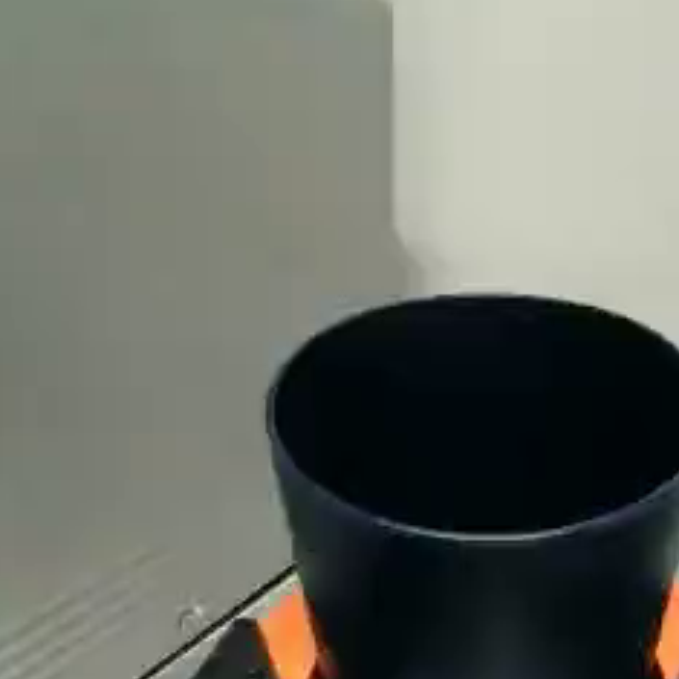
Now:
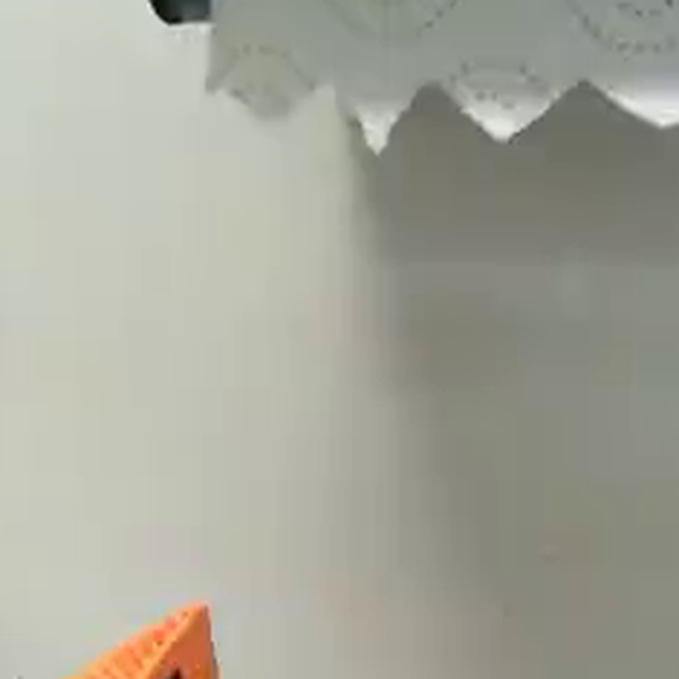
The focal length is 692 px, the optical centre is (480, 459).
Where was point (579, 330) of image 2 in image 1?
out of view
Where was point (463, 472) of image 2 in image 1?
out of view
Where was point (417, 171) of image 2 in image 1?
out of view
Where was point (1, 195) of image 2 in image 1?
out of view
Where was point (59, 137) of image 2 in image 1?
out of view
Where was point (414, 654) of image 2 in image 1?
out of view
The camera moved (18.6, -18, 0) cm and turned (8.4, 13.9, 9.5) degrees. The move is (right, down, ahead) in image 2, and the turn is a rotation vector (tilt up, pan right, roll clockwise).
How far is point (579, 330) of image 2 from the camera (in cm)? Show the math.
In image 1: out of view, so can't triangulate
Estimated depth ≈ 30.3 cm
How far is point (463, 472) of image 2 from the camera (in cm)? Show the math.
In image 1: out of view, so can't triangulate
Estimated depth ≈ 33.7 cm
